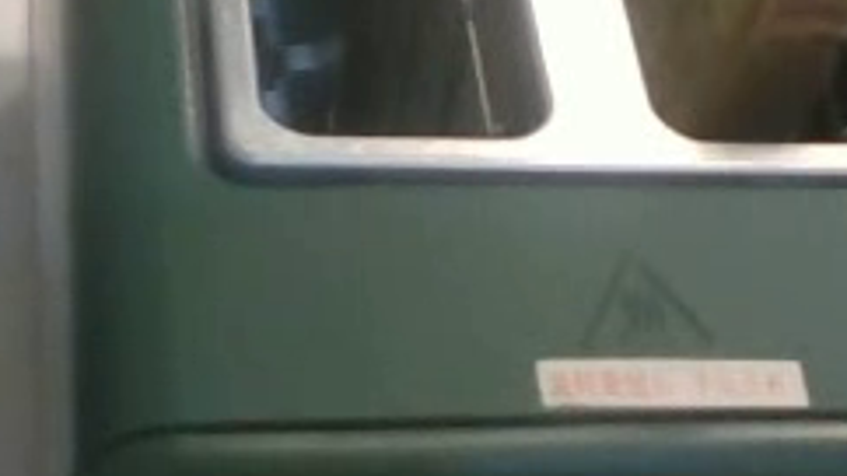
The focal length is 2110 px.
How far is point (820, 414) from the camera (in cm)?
23.0
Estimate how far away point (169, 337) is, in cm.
22.5
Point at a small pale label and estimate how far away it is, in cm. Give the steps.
Location: (575, 386)
Edge pixels: (540, 385), (803, 385)
Size in pixels = 803 - 540 = 263 px
Actual size ≈ 2.9 cm
Depth = focal length * actual size / size in pixels = 2110 * 2.9 / 263 = 23.3 cm
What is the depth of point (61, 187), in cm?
25.7
